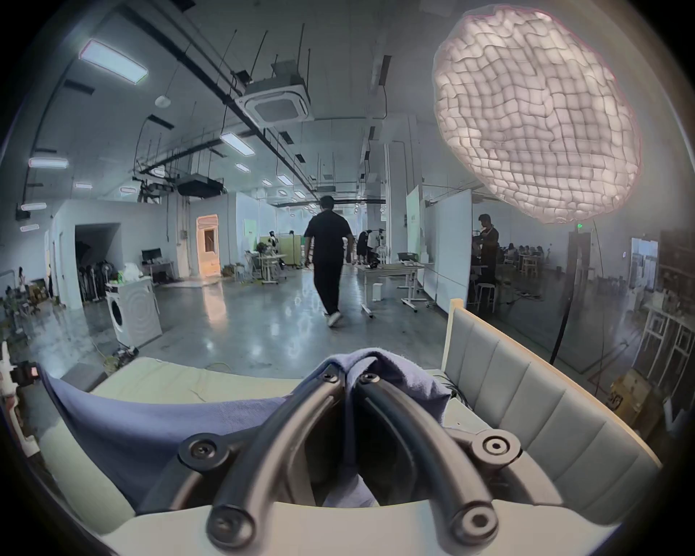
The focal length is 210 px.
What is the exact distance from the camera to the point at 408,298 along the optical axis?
357.3 cm

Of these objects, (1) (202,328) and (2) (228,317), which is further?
(2) (228,317)

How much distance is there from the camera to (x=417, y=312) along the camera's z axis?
3123 mm

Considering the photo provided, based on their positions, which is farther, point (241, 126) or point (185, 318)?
point (241, 126)

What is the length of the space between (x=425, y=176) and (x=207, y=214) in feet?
24.479

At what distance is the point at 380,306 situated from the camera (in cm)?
347.3

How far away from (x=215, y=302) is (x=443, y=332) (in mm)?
4205

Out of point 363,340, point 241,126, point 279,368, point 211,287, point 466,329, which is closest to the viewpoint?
point 466,329

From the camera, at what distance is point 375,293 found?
3.739 meters

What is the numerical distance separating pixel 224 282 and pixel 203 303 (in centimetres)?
201.9

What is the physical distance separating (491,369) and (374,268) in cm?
255.9

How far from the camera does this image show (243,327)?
267.6 cm

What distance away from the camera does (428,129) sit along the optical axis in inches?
209.59

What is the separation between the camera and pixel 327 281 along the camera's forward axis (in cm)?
271.2

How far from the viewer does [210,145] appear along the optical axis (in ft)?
11.612

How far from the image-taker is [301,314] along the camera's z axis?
3.196 meters

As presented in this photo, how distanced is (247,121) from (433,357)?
4942 mm

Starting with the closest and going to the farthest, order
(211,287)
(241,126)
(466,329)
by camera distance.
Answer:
1. (466,329)
2. (241,126)
3. (211,287)

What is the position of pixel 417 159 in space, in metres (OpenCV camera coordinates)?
(2.066, -3.511, 5.250)

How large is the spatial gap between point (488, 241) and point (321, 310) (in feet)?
10.964

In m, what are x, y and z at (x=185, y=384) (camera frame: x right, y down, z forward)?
(-0.846, 0.553, 0.761)

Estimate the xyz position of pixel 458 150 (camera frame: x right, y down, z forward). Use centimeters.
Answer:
(47.0, -54.0, 68.3)
